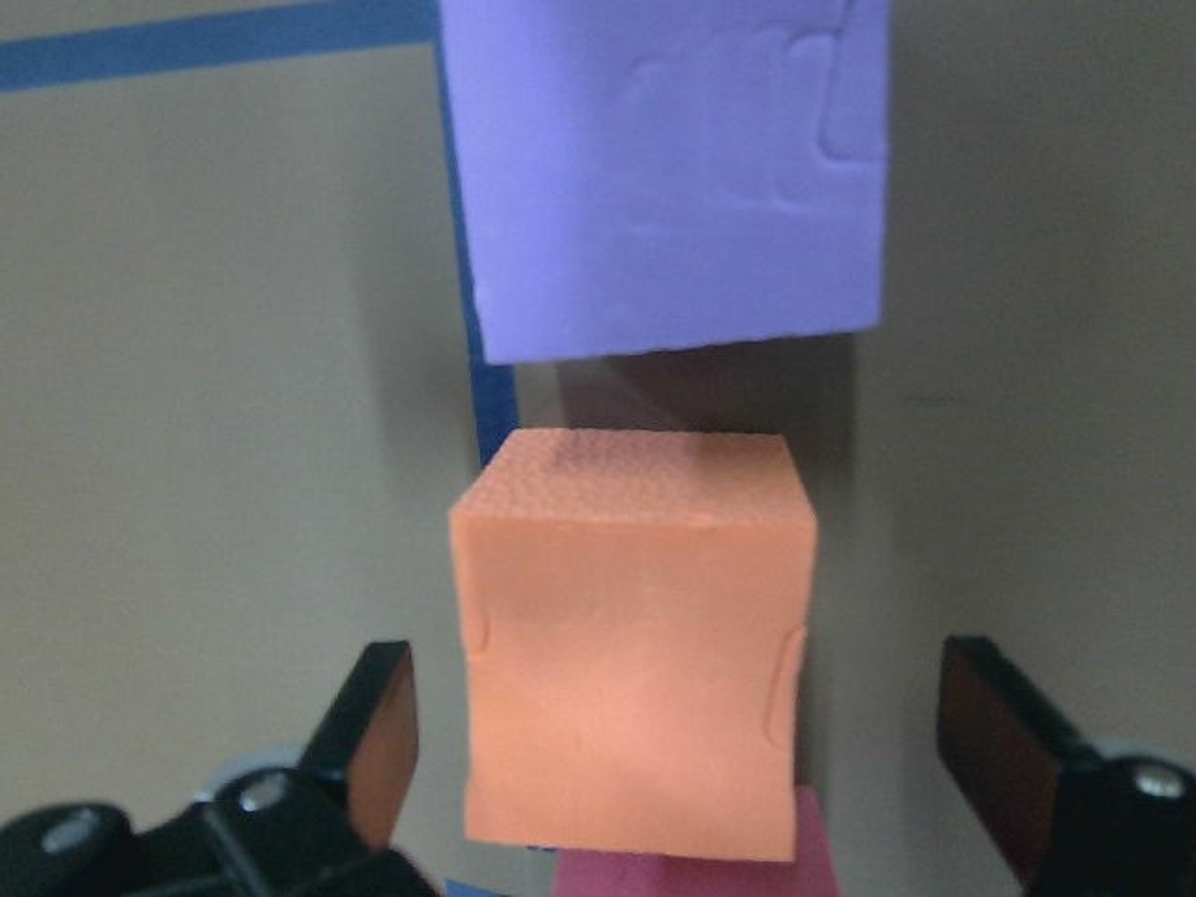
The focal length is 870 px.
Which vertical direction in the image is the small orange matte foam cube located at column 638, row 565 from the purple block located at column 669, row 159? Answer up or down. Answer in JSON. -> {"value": "down"}
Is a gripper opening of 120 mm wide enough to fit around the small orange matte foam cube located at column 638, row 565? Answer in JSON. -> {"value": true}
